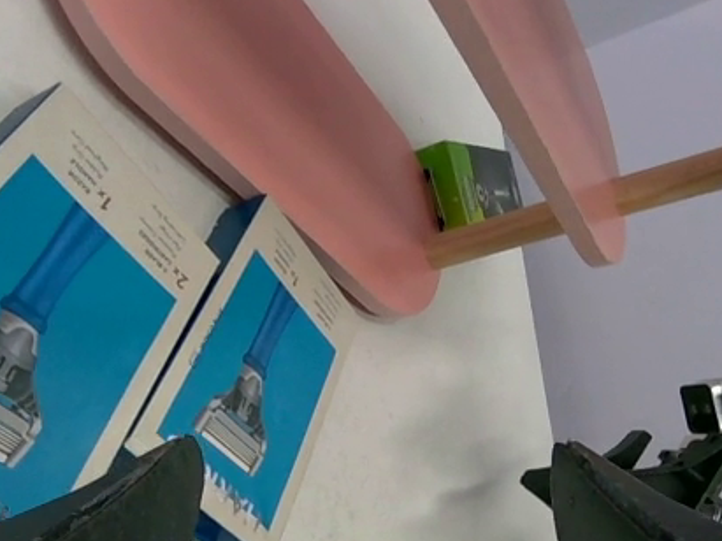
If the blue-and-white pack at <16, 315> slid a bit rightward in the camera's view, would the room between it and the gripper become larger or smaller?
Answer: Smaller.
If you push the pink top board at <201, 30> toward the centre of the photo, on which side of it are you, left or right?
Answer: Left.
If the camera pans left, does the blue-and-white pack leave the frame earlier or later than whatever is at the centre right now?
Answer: Later.
